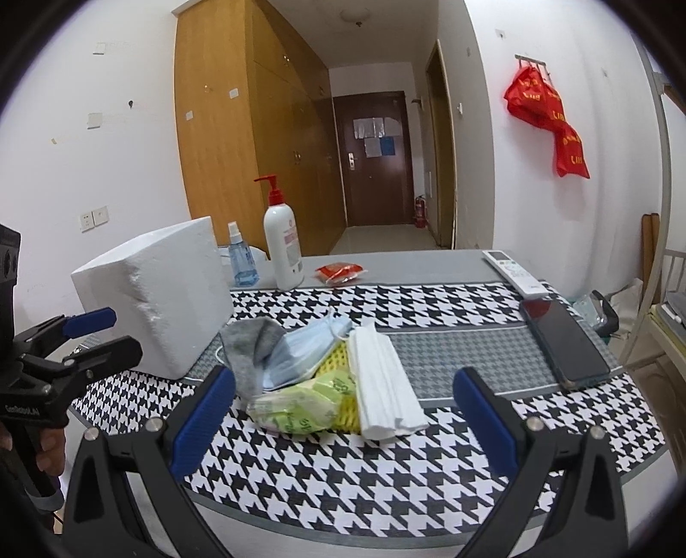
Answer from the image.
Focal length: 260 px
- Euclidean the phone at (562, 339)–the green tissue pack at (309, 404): 28.7 cm
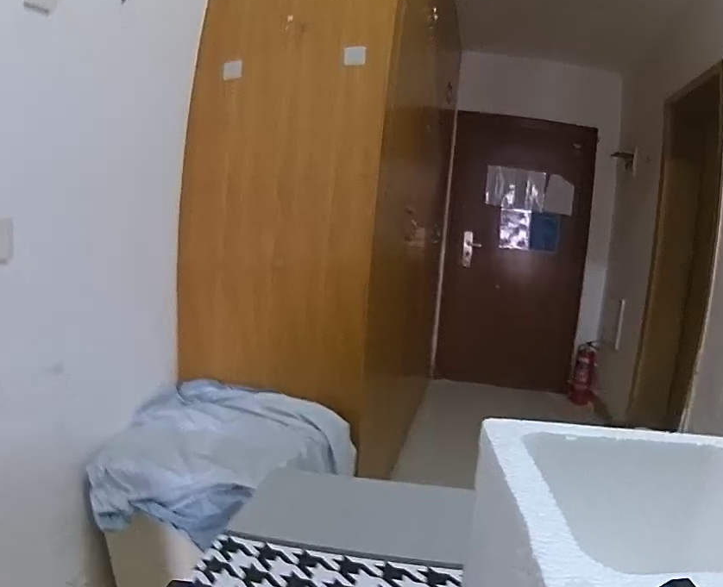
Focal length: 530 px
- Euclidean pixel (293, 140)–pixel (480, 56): 288.7 cm
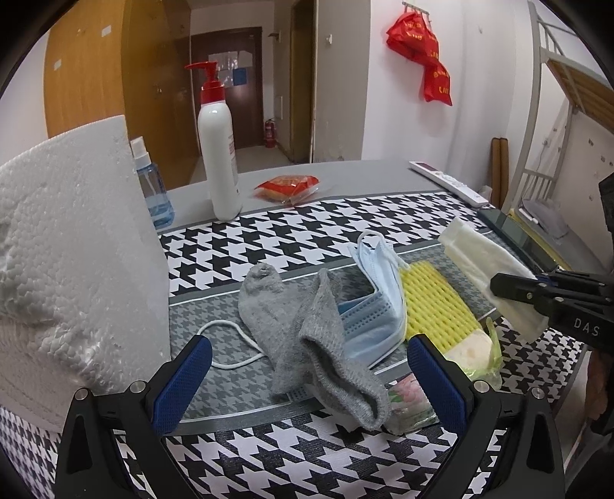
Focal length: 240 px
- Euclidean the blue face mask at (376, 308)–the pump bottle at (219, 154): 22.1 cm
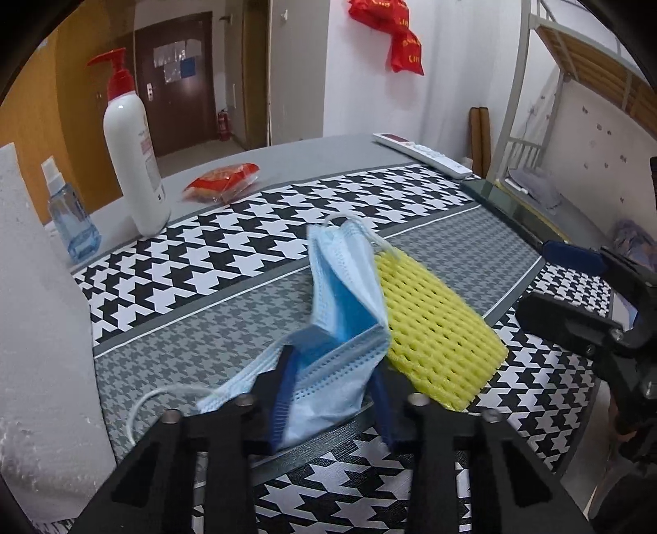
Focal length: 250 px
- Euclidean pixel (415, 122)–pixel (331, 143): 135.6 cm
